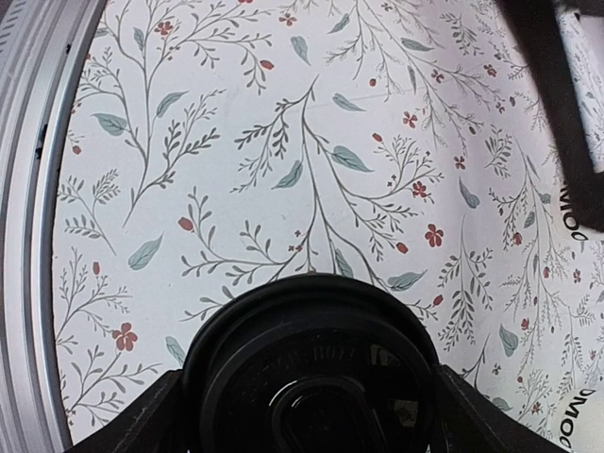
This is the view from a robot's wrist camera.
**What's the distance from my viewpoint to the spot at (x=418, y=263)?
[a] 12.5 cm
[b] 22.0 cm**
b

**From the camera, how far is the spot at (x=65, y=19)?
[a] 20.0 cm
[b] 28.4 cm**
a

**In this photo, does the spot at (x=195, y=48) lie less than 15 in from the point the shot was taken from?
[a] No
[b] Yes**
b

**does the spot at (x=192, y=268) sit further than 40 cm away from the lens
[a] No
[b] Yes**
a

